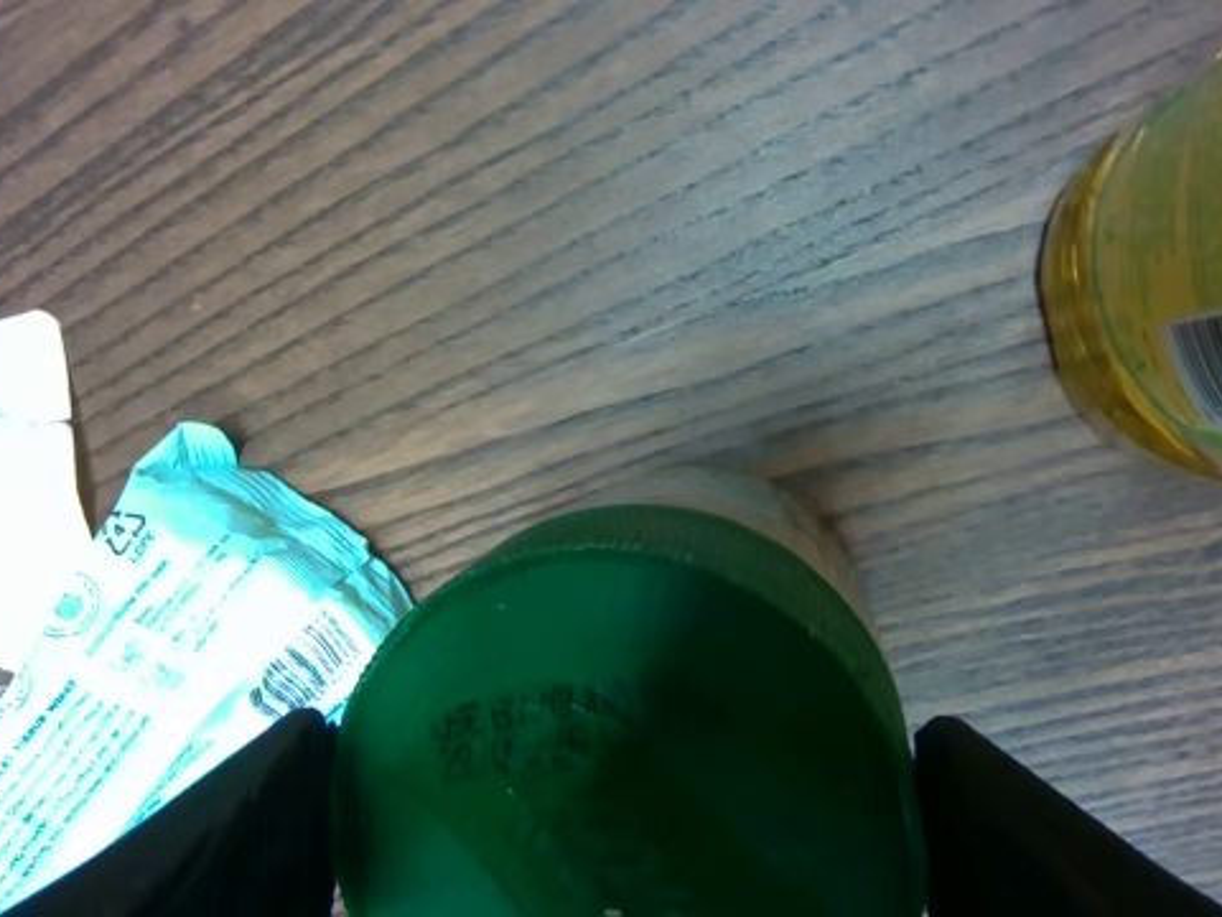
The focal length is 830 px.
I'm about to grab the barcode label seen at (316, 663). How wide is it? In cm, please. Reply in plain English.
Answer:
Width-wise, the barcode label seen at (316, 663) comes in at 1.2 centimetres.
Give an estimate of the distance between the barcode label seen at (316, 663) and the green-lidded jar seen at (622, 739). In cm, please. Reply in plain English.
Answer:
A straight line from the barcode label seen at (316, 663) to the green-lidded jar seen at (622, 739) would be 10.3 centimetres long.
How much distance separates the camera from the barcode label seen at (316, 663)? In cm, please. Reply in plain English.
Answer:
The barcode label seen at (316, 663) sits 16.2 centimetres from the camera.
